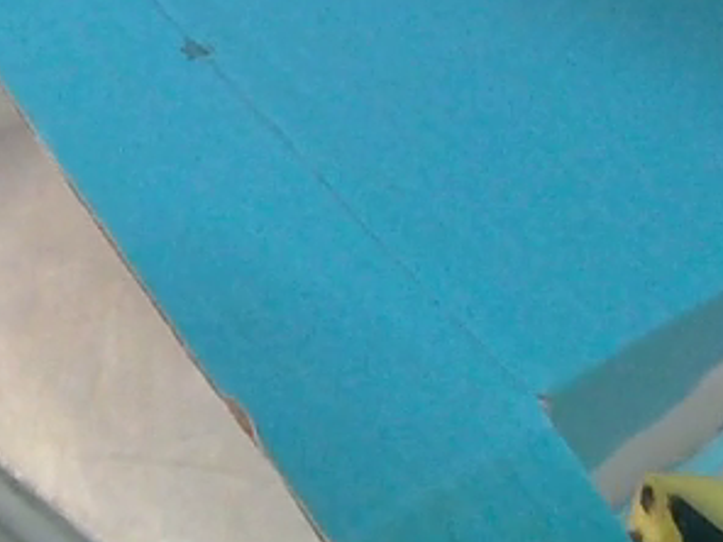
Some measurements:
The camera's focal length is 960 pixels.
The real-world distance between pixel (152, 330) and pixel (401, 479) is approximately twenty-three centimetres.
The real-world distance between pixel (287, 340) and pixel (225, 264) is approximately one centimetre.
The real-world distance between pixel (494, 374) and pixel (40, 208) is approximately twenty-six centimetres.
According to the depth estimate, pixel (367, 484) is ten centimetres from the camera.
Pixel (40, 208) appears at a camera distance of thirty-three centimetres.
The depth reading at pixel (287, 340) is eleven centimetres.
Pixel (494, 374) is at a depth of eleven centimetres.
